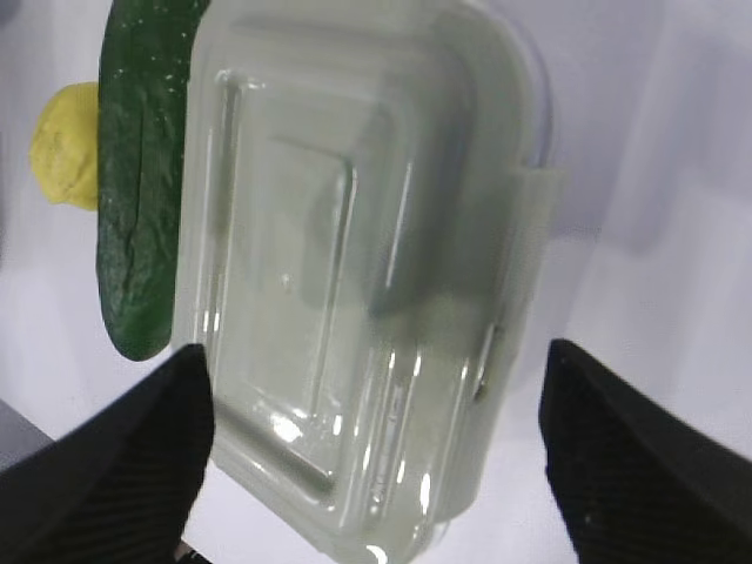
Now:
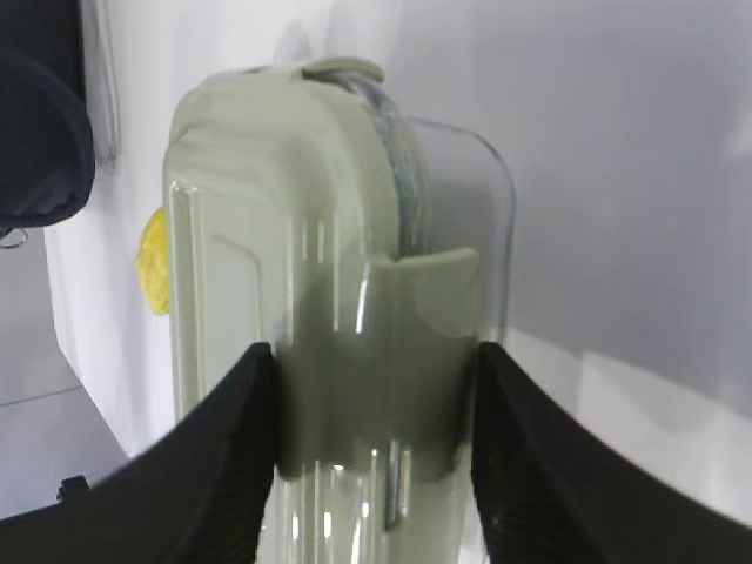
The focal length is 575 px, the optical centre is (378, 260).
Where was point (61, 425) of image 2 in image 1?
out of view
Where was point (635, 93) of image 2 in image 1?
out of view
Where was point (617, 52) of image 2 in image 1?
out of view
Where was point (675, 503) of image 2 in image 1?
on the gripper
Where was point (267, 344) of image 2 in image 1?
moved
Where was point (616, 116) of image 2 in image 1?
out of view
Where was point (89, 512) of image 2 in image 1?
on the gripper
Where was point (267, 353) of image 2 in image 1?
on the gripper
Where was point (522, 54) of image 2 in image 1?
out of view
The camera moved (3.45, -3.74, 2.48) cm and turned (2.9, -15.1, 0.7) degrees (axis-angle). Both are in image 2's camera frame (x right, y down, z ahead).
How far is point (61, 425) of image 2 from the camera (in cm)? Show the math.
Same point in image 1: out of view, so can't triangulate
Estimated depth ≈ 107.9 cm
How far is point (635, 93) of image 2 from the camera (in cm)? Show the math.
Same point in image 1: out of view, so can't triangulate
Estimated depth ≈ 11.6 cm
